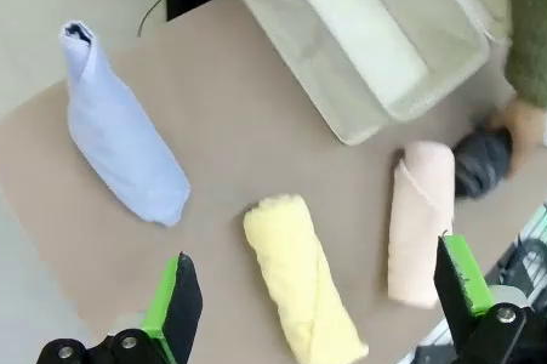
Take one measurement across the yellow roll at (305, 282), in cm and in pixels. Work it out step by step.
Real size: about 7.7 cm
Opposite edges: (271, 297), (329, 273)
Size in the image = sqrt((329 - 271)^2 + (297 - 273)^2) = 63 px
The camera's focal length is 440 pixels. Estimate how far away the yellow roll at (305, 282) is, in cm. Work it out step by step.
Depth = focal length * real size / size in the image = 440 * 7.7 / 63 = 53.8 cm
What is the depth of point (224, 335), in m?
0.539
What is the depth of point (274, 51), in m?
0.685
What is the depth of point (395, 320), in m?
0.655
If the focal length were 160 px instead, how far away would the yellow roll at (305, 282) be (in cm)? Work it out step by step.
Depth = focal length * real size / size in the image = 160 * 7.7 / 63 = 19.6 cm
